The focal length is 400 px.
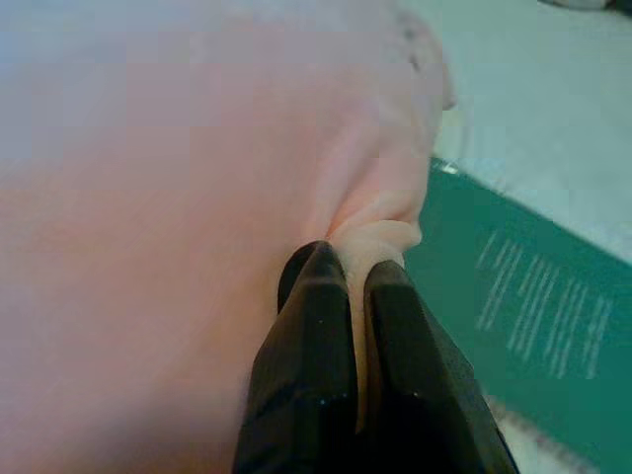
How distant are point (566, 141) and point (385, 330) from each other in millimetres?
491

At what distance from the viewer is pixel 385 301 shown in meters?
0.072

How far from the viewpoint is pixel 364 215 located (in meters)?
0.111

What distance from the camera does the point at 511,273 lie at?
283 millimetres

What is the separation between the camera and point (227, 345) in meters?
0.084

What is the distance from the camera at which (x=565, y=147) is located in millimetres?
445

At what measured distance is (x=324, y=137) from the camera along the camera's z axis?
0.414ft

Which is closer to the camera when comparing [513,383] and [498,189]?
[513,383]

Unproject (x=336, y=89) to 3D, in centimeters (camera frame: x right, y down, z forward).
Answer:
(0.7, -5.0, 13.5)

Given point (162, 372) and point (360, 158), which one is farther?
point (360, 158)

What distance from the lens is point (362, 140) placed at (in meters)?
0.129

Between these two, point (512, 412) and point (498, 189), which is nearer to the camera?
point (512, 412)

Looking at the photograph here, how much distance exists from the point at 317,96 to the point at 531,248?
9.51 inches

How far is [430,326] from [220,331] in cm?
4.4

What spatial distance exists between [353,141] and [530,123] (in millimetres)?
426

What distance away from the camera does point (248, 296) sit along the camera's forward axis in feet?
0.307

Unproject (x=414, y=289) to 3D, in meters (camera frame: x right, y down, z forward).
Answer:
(0.019, 0.010, 0.076)

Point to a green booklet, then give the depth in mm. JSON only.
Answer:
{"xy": [523, 316], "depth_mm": 263}
